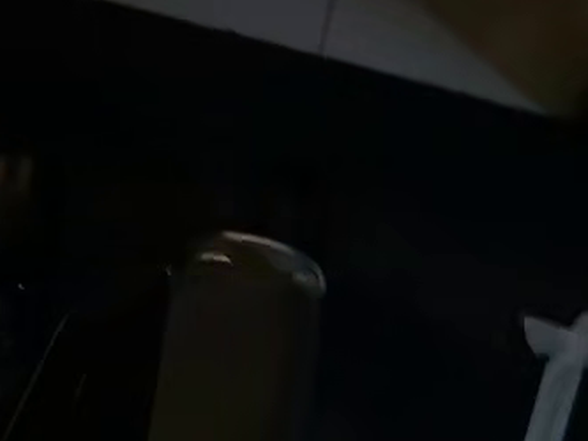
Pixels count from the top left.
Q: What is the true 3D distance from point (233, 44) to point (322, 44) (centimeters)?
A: 8.2 centimeters
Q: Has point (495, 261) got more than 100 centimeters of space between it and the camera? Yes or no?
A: no
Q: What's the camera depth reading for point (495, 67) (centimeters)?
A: 65.6 centimeters
